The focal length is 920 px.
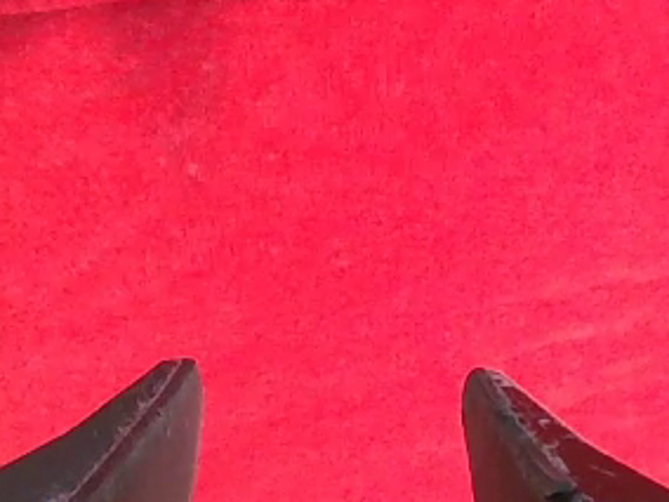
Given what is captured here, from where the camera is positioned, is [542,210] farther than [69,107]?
Yes

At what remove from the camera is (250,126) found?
0.24 meters

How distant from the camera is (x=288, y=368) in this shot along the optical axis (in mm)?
274

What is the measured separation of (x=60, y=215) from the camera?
0.766 feet

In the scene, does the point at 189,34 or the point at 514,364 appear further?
the point at 514,364

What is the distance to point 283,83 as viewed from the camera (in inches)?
9.23

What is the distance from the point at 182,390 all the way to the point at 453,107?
0.14m

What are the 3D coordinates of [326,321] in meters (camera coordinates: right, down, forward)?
(-0.002, 0.021, 0.270)

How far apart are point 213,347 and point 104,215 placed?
0.05 metres

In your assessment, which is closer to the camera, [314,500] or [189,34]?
[189,34]

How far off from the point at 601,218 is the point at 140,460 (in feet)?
0.69

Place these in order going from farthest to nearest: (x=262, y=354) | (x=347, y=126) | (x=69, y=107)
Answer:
(x=262, y=354), (x=347, y=126), (x=69, y=107)

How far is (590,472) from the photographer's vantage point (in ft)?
0.32

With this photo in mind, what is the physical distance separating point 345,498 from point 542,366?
0.08m

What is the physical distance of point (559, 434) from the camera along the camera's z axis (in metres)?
0.11

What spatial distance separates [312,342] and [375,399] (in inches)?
1.26

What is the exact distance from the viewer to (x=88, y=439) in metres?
0.10

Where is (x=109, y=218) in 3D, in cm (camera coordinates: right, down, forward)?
(-5.8, -0.8, 23.7)

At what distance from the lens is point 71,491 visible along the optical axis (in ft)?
0.29

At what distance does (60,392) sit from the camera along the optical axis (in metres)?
0.26

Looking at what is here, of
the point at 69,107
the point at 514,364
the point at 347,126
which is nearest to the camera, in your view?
the point at 69,107

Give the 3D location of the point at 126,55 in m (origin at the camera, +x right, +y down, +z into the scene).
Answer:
(-0.050, -0.047, 0.220)

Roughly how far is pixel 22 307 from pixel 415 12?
0.13 meters
